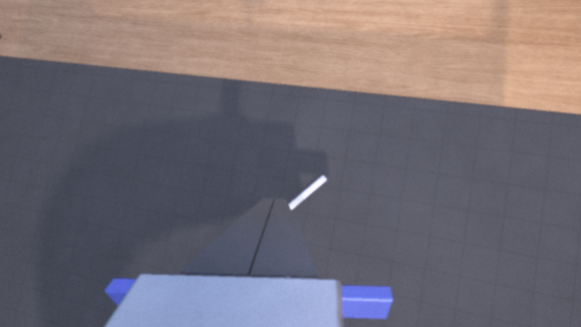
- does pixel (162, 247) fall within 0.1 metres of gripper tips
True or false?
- False.
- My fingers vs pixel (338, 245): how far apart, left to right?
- 0.041 metres right.
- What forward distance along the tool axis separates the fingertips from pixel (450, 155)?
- Around 0.054 metres.
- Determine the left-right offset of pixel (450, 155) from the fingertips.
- 0.124 metres right.
